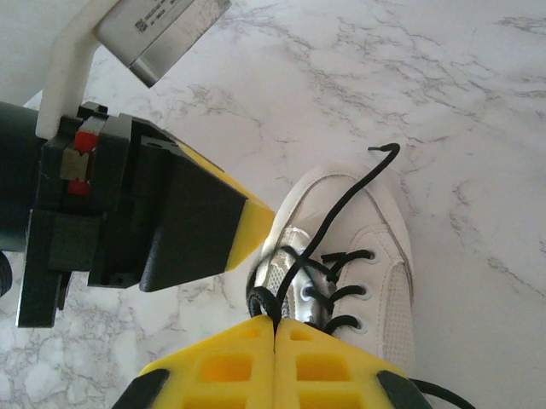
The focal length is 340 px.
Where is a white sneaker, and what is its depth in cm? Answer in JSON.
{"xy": [370, 315], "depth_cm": 14.0}
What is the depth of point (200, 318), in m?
0.231
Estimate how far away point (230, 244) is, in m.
0.146
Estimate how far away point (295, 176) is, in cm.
27.0
